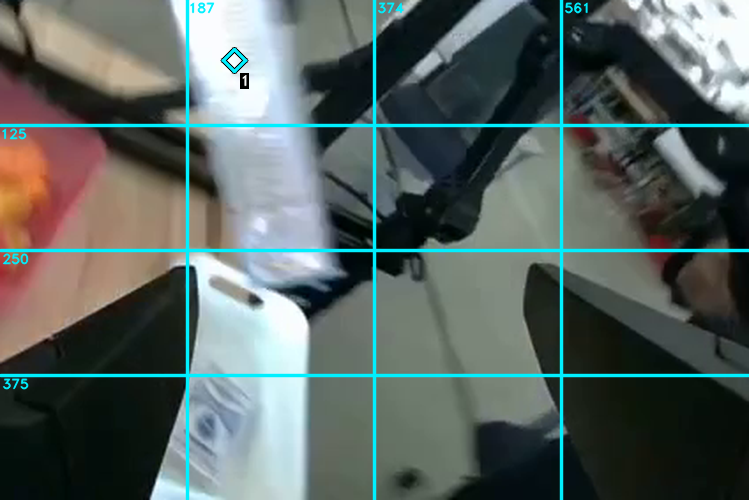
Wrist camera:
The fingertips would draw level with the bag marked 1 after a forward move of 2.0 cm.
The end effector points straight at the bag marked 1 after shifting 2.7 cm to the left and 4.0 cm up.
